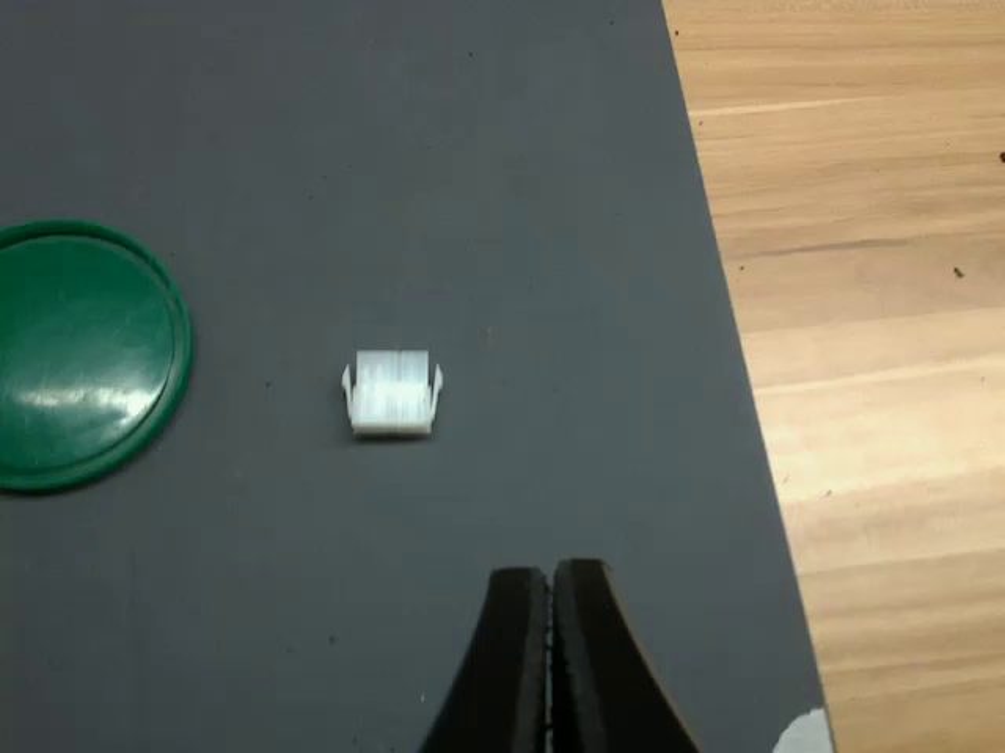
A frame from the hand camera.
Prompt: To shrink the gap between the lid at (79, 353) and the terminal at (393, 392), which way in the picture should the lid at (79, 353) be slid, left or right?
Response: right

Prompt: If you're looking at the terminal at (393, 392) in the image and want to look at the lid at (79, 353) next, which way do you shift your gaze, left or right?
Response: left

